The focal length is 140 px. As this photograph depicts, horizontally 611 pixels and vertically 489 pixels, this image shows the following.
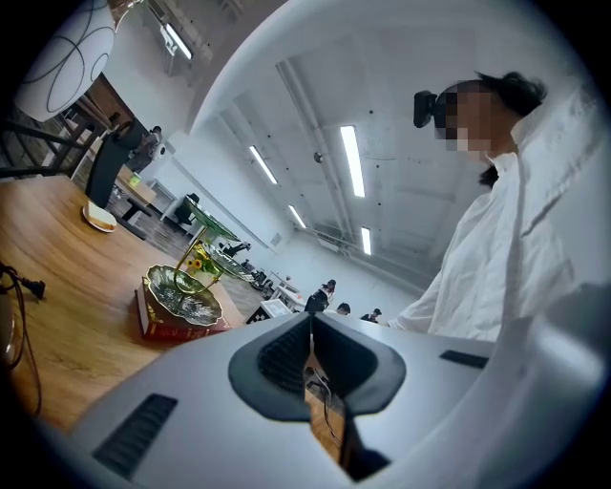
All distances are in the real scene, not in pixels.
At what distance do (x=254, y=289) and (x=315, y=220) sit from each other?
3471 mm

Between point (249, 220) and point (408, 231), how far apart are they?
521.8cm

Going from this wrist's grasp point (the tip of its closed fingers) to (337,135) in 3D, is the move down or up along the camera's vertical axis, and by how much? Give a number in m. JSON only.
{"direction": "up", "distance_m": 2.215}

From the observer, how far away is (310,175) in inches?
148.58

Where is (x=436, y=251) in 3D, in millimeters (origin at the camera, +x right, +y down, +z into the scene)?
(3577, 230, 3291)

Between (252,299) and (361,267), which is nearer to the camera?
(252,299)

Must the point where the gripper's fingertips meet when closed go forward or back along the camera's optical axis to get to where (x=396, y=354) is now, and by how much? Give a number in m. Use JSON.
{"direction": "back", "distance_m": 0.061}

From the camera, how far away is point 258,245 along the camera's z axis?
5.708m

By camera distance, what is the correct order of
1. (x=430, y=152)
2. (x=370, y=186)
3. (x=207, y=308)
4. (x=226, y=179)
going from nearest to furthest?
1. (x=207, y=308)
2. (x=430, y=152)
3. (x=370, y=186)
4. (x=226, y=179)

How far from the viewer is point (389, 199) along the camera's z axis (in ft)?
10.080

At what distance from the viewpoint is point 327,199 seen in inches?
166.24

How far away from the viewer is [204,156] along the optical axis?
3.275 metres

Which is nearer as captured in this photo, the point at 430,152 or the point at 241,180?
the point at 430,152

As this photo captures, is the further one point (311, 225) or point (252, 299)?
point (311, 225)

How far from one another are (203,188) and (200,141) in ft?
4.508

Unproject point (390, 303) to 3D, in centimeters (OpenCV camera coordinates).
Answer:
(270.6, 198.2, 423.1)

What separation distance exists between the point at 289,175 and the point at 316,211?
1613 millimetres

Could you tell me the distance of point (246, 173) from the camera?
449.0 cm

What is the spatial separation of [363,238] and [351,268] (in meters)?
2.004

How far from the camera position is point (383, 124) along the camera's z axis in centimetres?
183.2

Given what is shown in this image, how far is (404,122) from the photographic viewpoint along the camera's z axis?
1.609 metres

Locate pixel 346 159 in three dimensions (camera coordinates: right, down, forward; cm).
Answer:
(80.7, -182.8, 286.2)

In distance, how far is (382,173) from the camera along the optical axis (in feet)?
8.674

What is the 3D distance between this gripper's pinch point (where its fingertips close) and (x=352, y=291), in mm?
5111

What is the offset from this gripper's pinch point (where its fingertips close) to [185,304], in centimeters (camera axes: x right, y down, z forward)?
(-33.0, 10.5, 18.5)

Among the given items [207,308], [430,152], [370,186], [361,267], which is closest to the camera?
[207,308]

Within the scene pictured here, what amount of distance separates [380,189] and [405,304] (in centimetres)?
377.0
